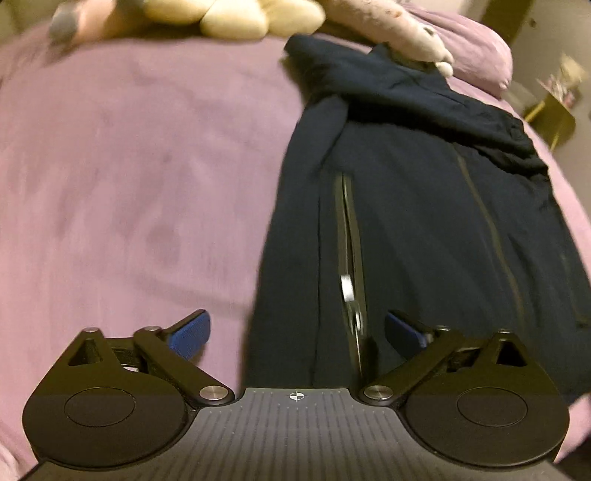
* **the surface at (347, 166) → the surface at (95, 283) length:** 8.6 inches
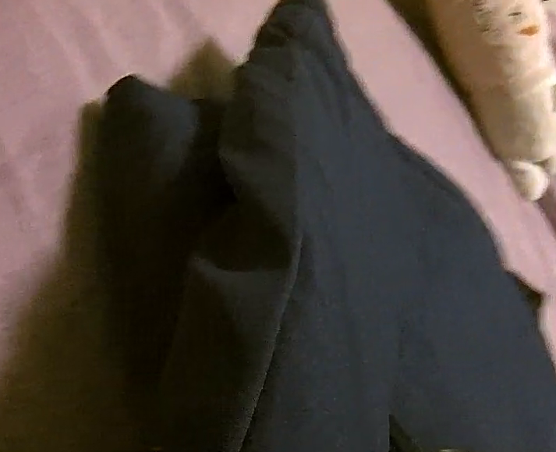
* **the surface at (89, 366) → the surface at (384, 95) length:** 15.7 inches
